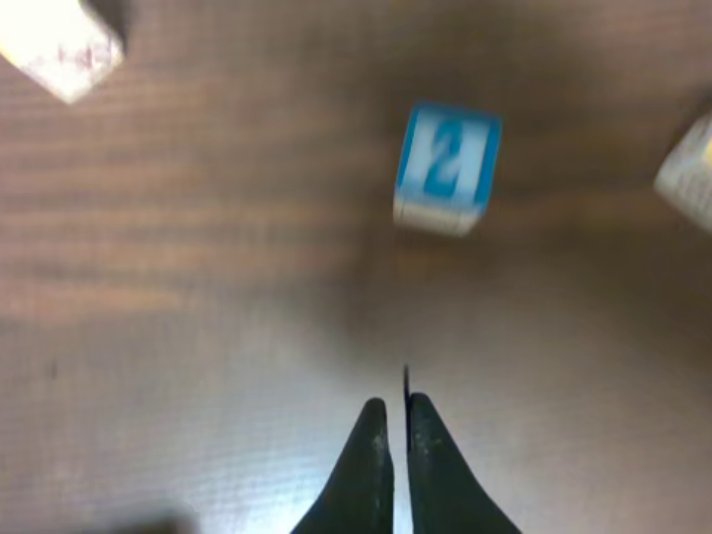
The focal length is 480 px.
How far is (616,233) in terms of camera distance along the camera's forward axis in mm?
178

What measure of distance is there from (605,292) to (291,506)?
13.9cm

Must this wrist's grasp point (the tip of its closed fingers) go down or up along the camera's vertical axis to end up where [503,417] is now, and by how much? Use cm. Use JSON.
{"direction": "down", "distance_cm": 2.0}

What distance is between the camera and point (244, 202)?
0.186 metres

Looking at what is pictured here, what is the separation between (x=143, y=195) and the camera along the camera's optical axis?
18.9cm

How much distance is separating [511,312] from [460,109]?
8.2cm

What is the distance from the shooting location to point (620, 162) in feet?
0.597

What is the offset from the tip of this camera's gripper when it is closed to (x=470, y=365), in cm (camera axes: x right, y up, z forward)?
(3.7, -0.2, 8.0)

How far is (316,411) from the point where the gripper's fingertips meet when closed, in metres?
0.084

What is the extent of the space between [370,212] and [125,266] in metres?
0.094

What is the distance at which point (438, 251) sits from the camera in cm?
18.0

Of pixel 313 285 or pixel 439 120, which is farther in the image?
pixel 313 285

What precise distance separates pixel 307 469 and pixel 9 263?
0.135 meters

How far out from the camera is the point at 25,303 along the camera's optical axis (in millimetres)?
185

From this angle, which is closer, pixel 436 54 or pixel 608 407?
pixel 608 407

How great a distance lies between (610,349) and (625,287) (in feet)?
0.080

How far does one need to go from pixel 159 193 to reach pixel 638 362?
0.191 m

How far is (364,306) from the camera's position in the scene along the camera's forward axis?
0.179 m

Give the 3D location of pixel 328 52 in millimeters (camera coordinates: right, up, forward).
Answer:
(-11, 86, 193)

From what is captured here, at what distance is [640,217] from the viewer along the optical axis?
17.9cm

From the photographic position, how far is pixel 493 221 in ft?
0.594

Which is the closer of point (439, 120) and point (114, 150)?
point (439, 120)

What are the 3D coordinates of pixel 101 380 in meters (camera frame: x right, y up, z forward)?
(-0.092, -0.041, 0.180)

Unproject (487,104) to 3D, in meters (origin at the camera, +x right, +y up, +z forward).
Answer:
(0.052, 0.064, 0.187)

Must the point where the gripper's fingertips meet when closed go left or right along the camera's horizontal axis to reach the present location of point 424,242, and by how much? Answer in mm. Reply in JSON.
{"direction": "right", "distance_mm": 21}
